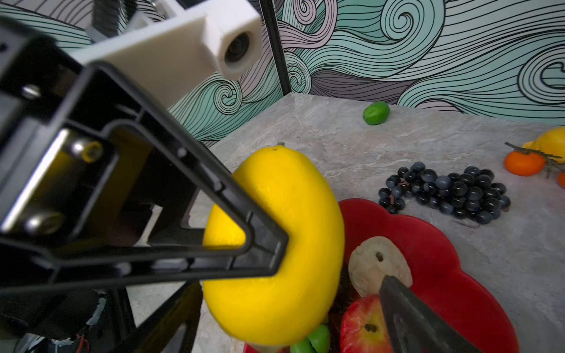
How far is the yellow lemon located at column 267, row 310 displaced sideways from the gripper fingers? Give it in mm. Number only. Positive means right. -8
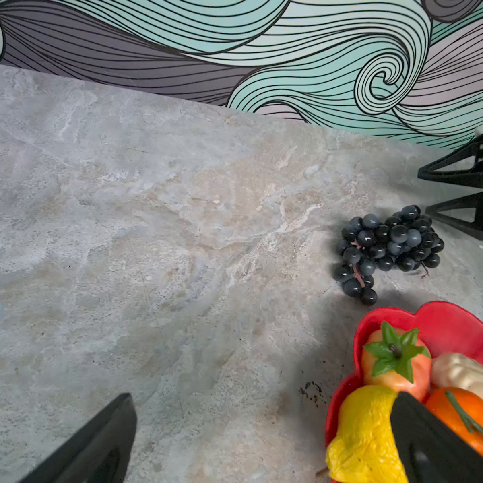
How far is the red scalloped fruit bowl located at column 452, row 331 displaced sideways from the gripper fingers? Give it in mm. Number only. Use signs: + is right. 186
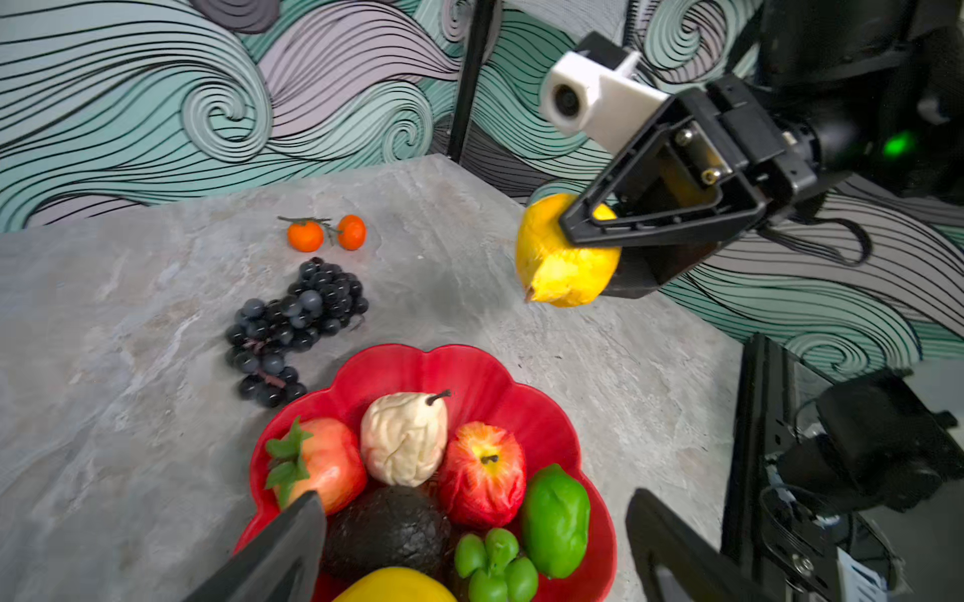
How far is the lemon located at column 564, row 272 displaced sideways from the gripper fingers? Give it in mm. Number only. Positive means right. 40
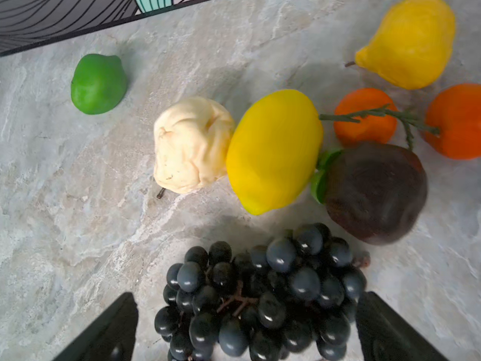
How far is the toy fruit located at column 272, row 158 displaced sideways from the gripper fingers? Give it in mm. Number only. Use signs: + is right. 19
